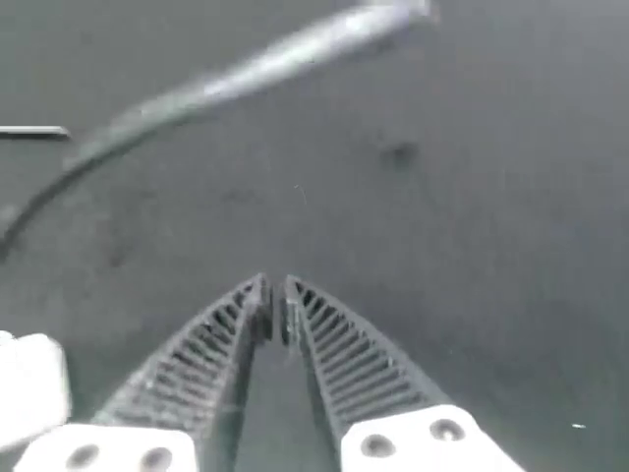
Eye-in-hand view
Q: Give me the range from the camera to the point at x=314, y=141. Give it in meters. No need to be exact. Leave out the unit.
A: 0.23
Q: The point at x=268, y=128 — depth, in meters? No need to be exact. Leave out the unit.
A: 0.23
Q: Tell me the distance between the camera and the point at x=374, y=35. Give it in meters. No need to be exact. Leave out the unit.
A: 0.27
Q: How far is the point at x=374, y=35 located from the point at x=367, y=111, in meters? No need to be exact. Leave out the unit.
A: 0.06
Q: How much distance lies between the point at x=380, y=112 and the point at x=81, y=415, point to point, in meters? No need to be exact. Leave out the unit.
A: 0.19
